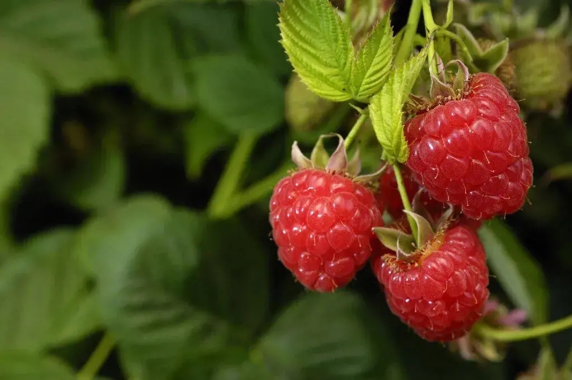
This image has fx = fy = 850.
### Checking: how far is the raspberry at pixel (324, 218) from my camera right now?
~14 cm.

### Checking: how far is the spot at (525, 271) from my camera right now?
~21 cm.

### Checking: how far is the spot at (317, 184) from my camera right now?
~15 cm.

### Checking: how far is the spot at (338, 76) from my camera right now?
~14 cm.

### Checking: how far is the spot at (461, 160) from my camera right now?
~14 cm.

